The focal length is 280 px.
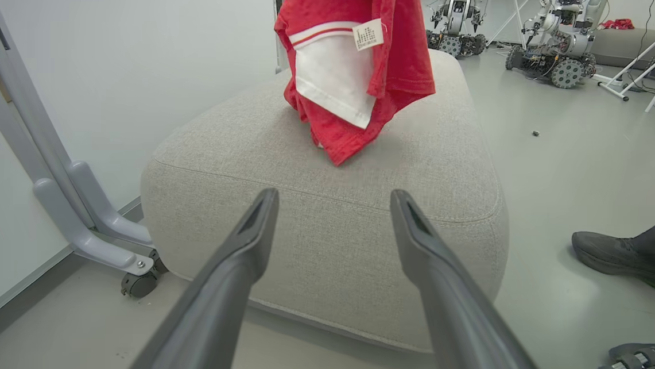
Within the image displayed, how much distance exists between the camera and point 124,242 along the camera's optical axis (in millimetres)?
620

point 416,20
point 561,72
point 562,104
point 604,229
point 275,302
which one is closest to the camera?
point 416,20

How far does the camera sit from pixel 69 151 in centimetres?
55.2

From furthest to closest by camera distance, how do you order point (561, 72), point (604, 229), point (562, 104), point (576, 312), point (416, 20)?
point (561, 72) > point (562, 104) > point (604, 229) > point (576, 312) > point (416, 20)

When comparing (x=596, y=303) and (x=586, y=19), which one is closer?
(x=596, y=303)

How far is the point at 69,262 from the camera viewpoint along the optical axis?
24.74 inches

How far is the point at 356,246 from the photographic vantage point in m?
0.34

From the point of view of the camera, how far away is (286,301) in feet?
1.42

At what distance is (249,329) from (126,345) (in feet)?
0.72

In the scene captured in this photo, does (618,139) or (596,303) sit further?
(618,139)

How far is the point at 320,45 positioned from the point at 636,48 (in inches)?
156.14

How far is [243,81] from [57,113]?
0.66m

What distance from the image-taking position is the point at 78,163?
56.7cm

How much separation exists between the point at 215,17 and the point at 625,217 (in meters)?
1.46

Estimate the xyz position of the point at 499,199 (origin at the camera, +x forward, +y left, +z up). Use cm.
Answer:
(35.6, -21.8, -1.8)

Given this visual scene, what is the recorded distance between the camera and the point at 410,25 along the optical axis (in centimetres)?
31.5

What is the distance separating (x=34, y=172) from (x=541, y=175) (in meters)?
1.48

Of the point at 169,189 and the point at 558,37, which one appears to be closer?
the point at 169,189

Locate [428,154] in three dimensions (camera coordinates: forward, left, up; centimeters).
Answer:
(38.3, -13.8, 4.1)

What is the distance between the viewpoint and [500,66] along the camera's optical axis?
276.3cm

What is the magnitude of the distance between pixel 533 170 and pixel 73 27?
4.727 feet

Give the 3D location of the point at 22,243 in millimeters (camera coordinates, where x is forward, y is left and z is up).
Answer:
(500, 574, -112)

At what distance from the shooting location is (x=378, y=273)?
0.34 metres
